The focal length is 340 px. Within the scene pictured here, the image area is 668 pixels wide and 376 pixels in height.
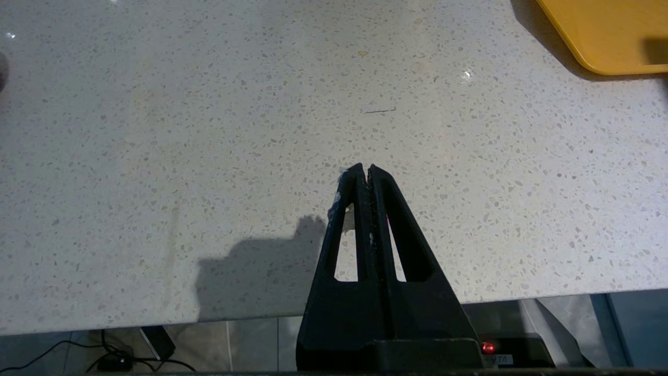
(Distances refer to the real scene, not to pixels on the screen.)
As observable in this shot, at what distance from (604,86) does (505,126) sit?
0.099m

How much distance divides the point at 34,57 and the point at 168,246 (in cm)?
21.1

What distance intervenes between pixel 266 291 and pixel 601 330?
112.5 centimetres

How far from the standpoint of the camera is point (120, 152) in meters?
0.258

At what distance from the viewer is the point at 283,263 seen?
23.2 cm

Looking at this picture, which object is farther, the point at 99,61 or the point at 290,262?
the point at 99,61

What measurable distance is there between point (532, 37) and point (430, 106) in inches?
4.88

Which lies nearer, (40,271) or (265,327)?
(40,271)

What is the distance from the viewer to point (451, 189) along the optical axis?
252mm

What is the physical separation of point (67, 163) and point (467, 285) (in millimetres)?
303

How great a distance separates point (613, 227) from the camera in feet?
0.804

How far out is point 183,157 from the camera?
0.843 ft

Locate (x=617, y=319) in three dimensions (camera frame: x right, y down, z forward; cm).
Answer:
(77.2, 35.6, 92.7)

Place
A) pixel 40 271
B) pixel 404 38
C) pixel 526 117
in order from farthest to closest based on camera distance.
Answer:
pixel 404 38, pixel 526 117, pixel 40 271

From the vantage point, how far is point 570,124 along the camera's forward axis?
27.3cm

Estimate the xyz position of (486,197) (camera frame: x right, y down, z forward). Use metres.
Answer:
(0.111, 0.005, 0.251)

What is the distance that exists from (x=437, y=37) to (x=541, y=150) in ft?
0.429

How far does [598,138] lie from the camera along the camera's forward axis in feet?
0.884

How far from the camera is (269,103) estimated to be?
0.274 metres

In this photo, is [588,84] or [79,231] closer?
[79,231]

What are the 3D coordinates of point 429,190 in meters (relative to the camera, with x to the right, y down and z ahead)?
(0.070, 0.000, 0.252)

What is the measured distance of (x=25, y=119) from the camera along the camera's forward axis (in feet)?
0.874

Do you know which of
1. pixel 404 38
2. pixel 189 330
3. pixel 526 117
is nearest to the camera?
pixel 526 117
